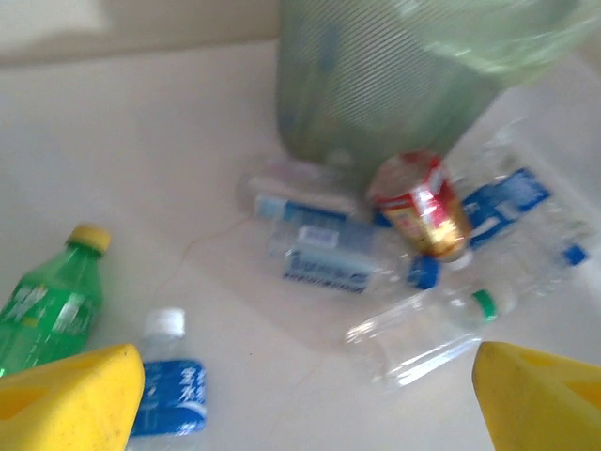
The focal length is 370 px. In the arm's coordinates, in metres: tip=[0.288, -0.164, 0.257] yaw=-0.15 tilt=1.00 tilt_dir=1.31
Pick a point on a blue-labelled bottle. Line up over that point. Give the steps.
Blue-labelled bottle: pixel (174, 390)
Spot straight below the gripper: (260, 422)
Offset right in the image: about -0.062 m
Offset up in the image: about 0.015 m
Image right, in the arm's axes = (cos(yaw), sin(yaw)) = (cos(-0.15), sin(-0.15)) = (0.989, -0.149)
Image up, in the arm's axes = (-sin(yaw), cos(yaw)) = (0.149, 0.989)
Move = offset right * image right + offset up * image up = -0.062 * (0.989, -0.149) + 0.015 * (0.149, 0.989) = (-0.059, 0.024) m
New position = tip + move = (0.288, -0.164) + (-0.059, 0.024) = (0.229, -0.140) m
Length of the move = sqrt((-0.059)^2 + 0.024^2) = 0.064 m
Lined up already (within 0.02 m)? 0.064 >= 0.02, so no
